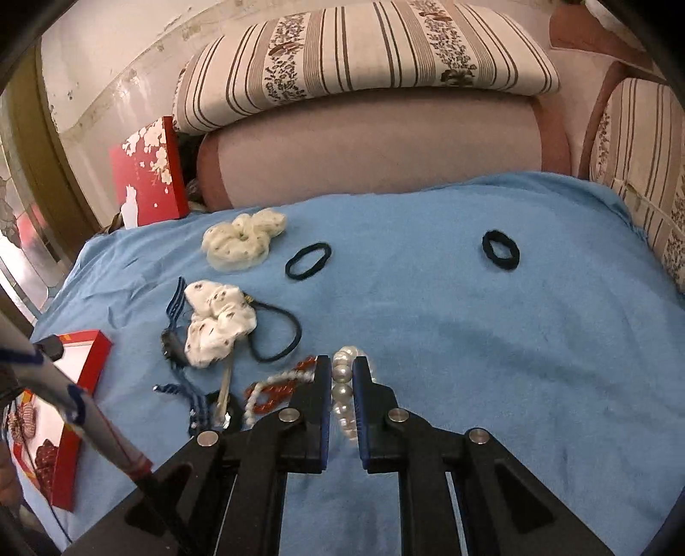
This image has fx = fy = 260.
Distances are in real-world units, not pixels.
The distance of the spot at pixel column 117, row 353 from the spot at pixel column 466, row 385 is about 15.3 inches.
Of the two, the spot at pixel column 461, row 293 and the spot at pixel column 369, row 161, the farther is the spot at pixel column 369, row 161.
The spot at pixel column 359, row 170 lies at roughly 16.4 inches from the camera.
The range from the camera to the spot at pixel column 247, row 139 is 16.3 inches.
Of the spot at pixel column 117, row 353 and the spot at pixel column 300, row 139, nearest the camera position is the spot at pixel column 117, row 353.
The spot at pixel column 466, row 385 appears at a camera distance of 6.5 inches.
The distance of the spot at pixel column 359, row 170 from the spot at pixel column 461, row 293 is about 11.8 inches.
